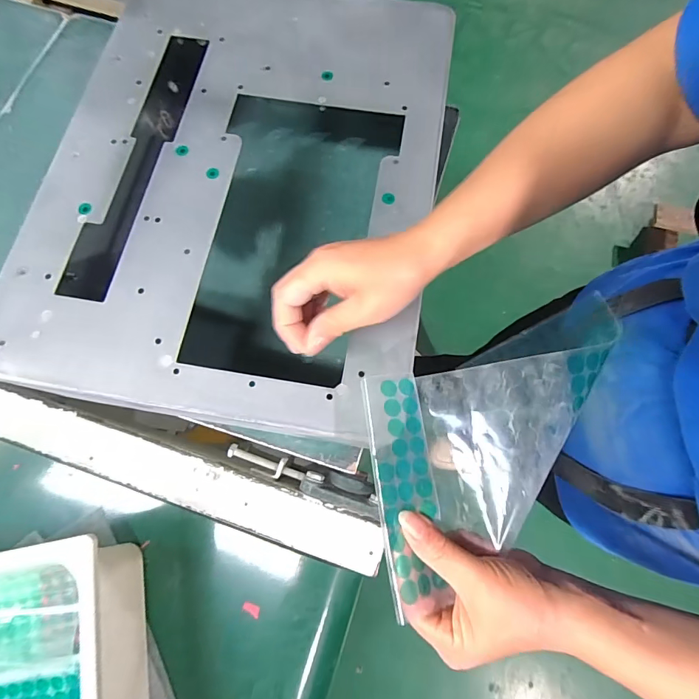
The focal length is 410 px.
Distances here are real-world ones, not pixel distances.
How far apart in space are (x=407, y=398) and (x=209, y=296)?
29.5cm

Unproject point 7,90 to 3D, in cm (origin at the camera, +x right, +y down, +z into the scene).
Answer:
(-48.6, -37.0, 57.8)

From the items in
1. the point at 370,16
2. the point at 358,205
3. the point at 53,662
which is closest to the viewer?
the point at 53,662

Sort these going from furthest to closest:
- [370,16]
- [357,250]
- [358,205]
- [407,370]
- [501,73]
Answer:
[501,73] → [358,205] → [370,16] → [407,370] → [357,250]

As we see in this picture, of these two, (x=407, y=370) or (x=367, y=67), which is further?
(x=367, y=67)

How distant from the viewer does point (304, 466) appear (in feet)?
1.447

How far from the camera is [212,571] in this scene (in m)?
0.402

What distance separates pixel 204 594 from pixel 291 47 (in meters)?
0.538

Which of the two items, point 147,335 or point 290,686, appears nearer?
point 147,335

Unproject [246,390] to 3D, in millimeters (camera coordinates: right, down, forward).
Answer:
(-78, 30, 315)

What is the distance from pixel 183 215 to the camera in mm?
355

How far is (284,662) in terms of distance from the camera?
38.4cm

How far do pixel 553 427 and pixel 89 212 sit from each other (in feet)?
1.332

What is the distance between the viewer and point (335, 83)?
392mm

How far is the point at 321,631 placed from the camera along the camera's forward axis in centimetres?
39.1

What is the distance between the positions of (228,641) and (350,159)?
54.3 cm

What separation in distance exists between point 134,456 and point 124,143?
303mm

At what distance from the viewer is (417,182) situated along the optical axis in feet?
1.178

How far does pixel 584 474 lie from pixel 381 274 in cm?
31.2

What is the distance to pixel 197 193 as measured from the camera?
1.188 ft

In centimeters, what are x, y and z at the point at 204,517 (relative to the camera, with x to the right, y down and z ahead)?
(-14.2, 16.4, 41.2)

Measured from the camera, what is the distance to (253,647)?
1.278 feet

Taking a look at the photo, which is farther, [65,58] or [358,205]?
[65,58]
